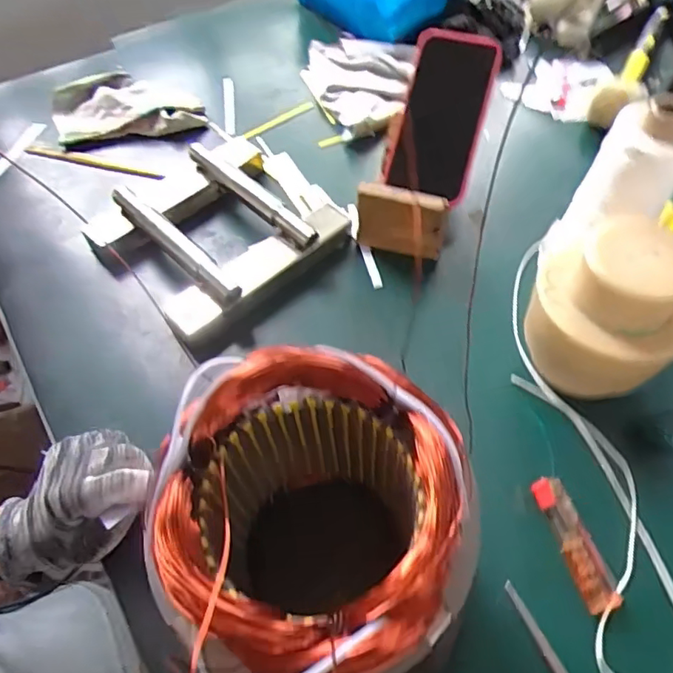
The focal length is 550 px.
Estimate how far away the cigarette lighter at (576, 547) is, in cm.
38.1
